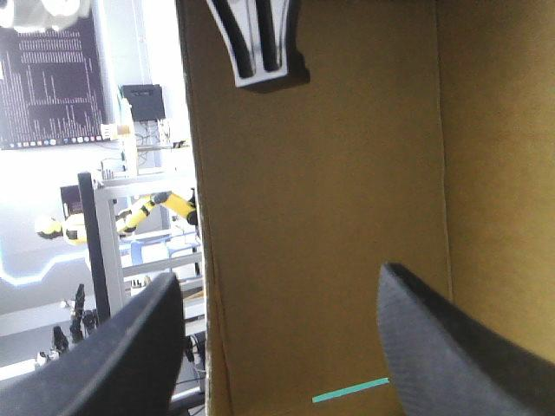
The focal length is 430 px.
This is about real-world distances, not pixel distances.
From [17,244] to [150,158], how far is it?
1532 millimetres

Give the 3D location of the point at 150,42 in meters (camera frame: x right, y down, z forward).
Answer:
(-1.332, -1.561, 4.658)

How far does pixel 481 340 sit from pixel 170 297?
0.226 feet

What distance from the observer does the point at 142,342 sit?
0.292 feet

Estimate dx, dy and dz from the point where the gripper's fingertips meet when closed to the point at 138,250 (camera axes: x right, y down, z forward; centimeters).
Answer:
(-105.7, 46.5, 323.1)

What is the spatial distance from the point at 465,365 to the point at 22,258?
493.5 cm

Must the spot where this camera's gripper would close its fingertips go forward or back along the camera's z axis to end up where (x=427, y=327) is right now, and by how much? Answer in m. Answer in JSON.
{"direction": "back", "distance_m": 0.035}

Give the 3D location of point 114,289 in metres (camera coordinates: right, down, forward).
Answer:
(-0.620, 0.404, 1.683)

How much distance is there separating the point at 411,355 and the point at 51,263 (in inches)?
191.95

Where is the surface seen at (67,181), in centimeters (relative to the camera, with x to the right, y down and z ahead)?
(-213.9, -5.0, 447.3)

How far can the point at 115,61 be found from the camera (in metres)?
4.654

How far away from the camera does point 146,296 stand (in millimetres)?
100

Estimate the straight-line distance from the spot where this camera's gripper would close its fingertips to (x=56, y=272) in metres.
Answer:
4.850

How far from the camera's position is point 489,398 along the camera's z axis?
0.202 feet

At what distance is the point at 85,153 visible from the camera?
4563 mm

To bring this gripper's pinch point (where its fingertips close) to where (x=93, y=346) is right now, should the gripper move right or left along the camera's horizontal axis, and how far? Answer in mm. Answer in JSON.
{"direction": "left", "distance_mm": 35}

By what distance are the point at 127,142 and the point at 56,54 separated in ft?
5.667

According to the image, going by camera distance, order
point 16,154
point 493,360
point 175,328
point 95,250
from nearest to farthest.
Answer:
1. point 493,360
2. point 175,328
3. point 95,250
4. point 16,154

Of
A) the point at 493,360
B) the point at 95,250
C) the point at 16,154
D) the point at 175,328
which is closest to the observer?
the point at 493,360

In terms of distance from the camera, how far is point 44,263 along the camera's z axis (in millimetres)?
4328

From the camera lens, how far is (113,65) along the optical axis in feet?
15.240

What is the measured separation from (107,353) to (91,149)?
16.127 feet

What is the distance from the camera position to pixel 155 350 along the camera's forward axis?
9.7 centimetres

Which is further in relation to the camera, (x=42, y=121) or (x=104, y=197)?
(x=42, y=121)

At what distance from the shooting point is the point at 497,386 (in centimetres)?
6.3

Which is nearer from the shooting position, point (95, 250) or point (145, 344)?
point (145, 344)

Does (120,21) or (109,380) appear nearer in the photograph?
(109,380)
